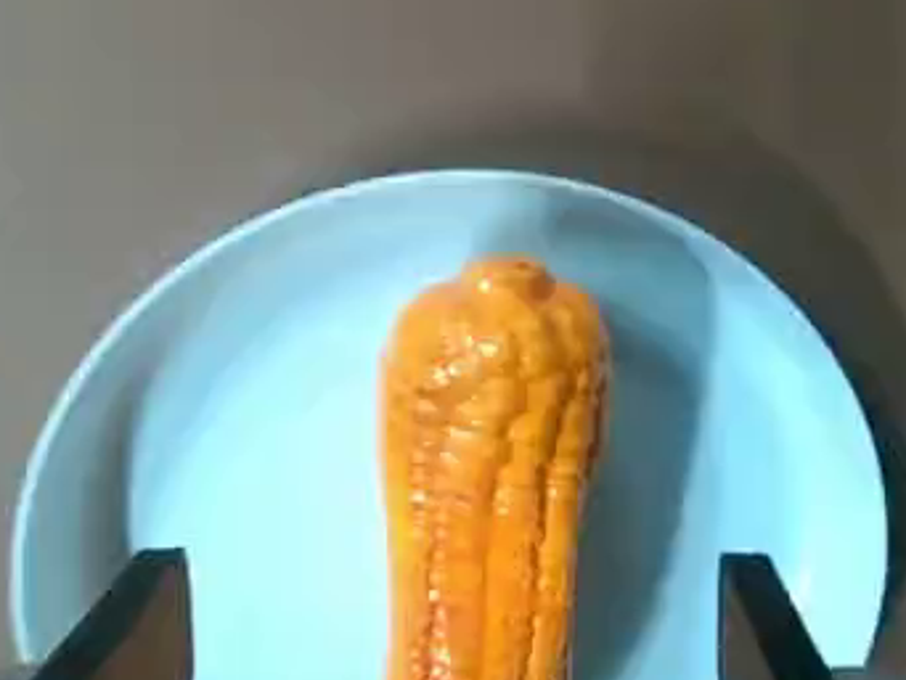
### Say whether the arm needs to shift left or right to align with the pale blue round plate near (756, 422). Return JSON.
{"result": "right"}

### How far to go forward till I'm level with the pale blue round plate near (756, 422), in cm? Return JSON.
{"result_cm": 7.3}

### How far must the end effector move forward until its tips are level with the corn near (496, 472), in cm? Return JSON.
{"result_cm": 3.5}

